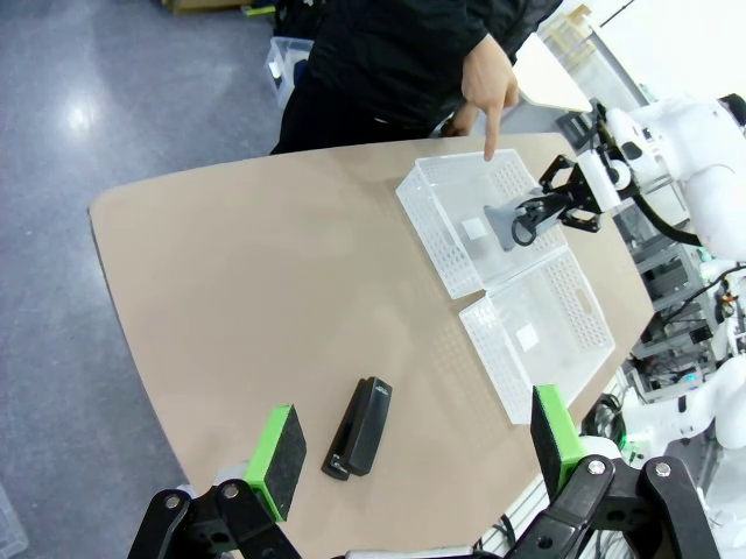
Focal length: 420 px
1. Can u tell how long the black stapler is
(Unit: cm) Leave out the unit.
12.0
2. Which lies at the greater depth: the black stapler or the grey pouch?
grey pouch
3. Estimate the distance that separates the black stapler at (359, 424) and the tan table at (233, 280). (Unit: cm) Leave out the unit.
21.2
4. What's the camera's distance to the tan table, in cm? Leave out the unit.
46.3
